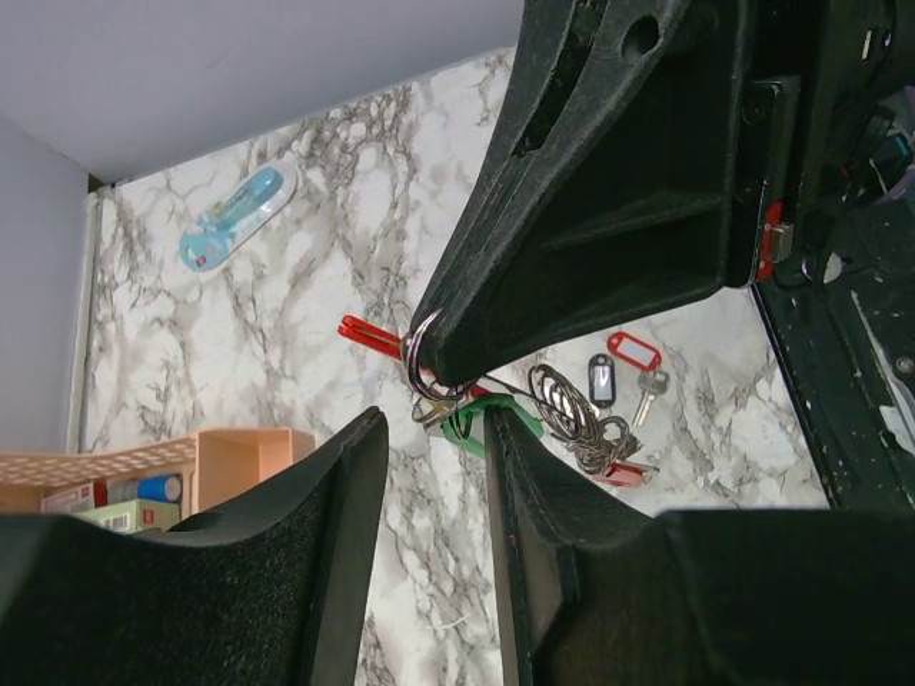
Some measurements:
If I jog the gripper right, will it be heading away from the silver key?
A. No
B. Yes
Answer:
A
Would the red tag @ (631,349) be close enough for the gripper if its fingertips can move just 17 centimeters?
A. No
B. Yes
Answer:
A
